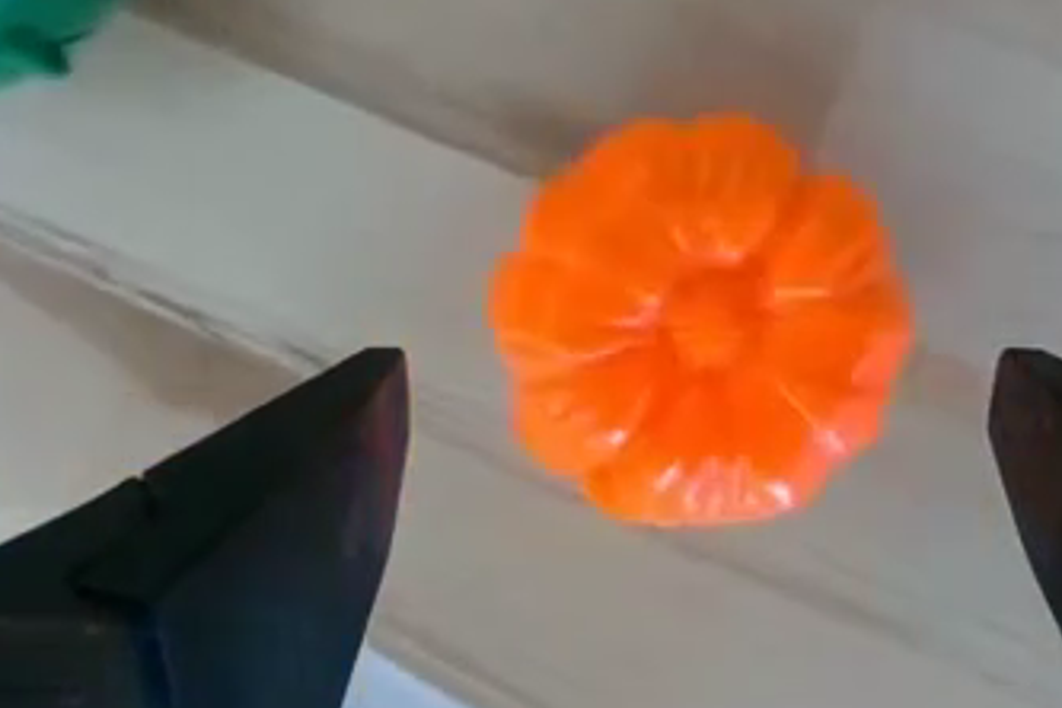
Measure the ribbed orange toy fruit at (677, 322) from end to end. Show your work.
Physical size ≈ 5.1 cm
Edges: (500, 338), (907, 303)
Size in pixels = √((907 - 500)² + (338 - 303)²) = 409 px
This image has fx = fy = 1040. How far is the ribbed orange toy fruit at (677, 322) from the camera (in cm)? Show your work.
Distance = focal length × physical size / size in pixels = 1040 × 5.1 / 409 = 13.0 cm
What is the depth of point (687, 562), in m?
0.16
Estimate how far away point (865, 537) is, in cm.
15.6
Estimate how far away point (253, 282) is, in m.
0.16
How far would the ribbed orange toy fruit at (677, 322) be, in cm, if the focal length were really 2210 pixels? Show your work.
Distance = focal length × physical size / size in pixels = 2210 × 5.1 / 409 = 27.6 cm
